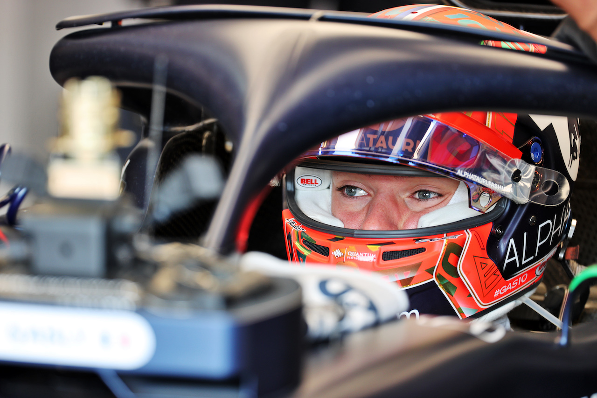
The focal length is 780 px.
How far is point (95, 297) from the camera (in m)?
0.387
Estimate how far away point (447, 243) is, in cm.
73.2
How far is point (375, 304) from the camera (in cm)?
44.4
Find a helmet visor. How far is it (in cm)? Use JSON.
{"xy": [449, 157], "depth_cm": 73.2}
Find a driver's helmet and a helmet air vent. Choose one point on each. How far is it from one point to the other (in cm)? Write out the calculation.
Driver's helmet: at (466, 191), depth ≈ 79.3 cm
Helmet air vent: at (401, 254), depth ≈ 74.1 cm
Gap across the image ≈ 9.4 cm
Depth gap = 79.3 - 74.1 = 5.2 cm
Total distance = √(gap across the image² + depth gap²) = √(9.4² + 5.2²) = 10.7 cm
